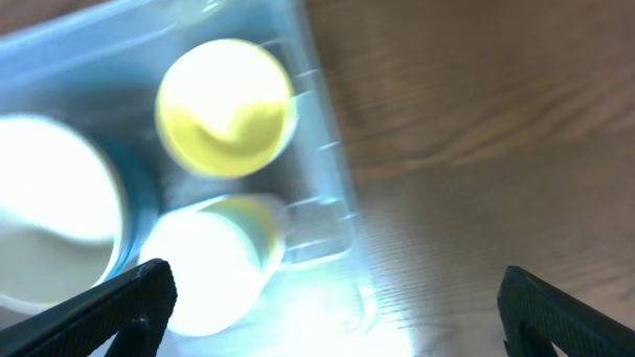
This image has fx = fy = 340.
1. How far across, left or right, is the container near (85, 64) from the jaws in millimeters?
left 274
2. How far left/right must the TCP travel to sit in line with the yellow bowl near (226, 115) in millimeters?
left 108
3. How far ahead, along the approach direction, is the container near (85, 64) from the gripper fingers in millimeters?
310
